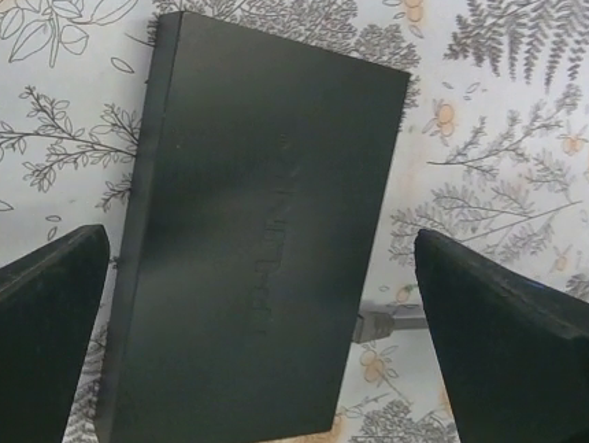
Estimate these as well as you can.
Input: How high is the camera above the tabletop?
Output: about 19.3 centimeters
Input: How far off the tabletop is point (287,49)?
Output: about 2.5 centimeters
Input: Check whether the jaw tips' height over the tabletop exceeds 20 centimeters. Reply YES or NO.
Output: NO
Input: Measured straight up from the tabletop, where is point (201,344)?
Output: about 2.5 centimeters
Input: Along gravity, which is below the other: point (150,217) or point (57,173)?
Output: point (57,173)
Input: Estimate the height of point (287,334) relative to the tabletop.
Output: about 2.5 centimeters
